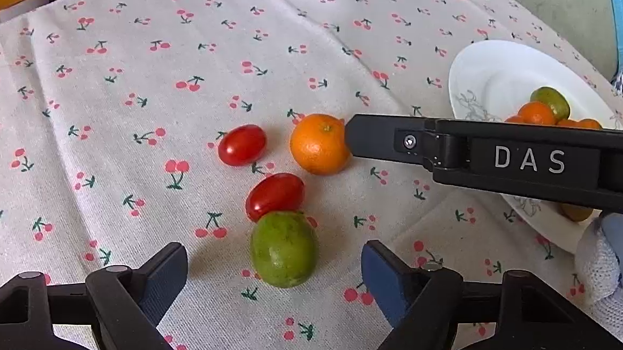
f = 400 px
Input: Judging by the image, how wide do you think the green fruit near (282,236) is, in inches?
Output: 1.1 in.
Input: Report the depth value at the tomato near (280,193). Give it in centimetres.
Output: 18.2 cm.
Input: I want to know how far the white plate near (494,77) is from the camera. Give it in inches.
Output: 11.0 in.
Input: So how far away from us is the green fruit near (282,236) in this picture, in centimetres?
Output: 15.8 cm.
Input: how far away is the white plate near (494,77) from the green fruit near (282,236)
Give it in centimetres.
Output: 22.7 cm.
